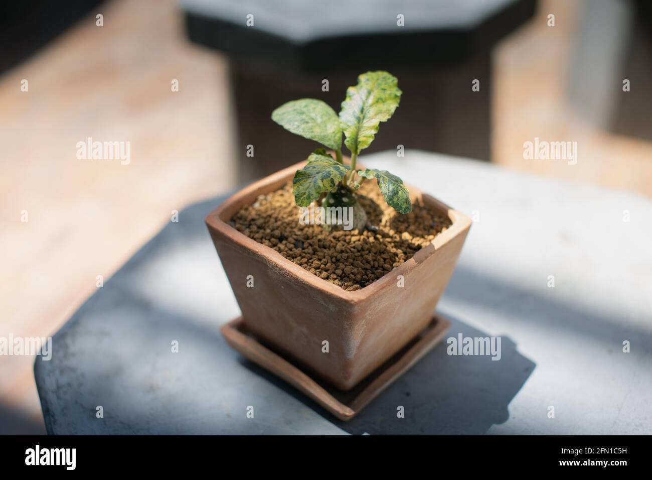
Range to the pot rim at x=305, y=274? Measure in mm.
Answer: 448mm
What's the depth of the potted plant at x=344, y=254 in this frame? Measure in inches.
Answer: 18.4in
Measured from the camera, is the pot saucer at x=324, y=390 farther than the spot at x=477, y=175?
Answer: No
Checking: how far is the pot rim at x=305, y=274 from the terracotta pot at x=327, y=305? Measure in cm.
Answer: 1.8cm
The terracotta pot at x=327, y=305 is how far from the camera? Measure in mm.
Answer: 446mm
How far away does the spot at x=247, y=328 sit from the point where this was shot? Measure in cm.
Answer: 52.2cm
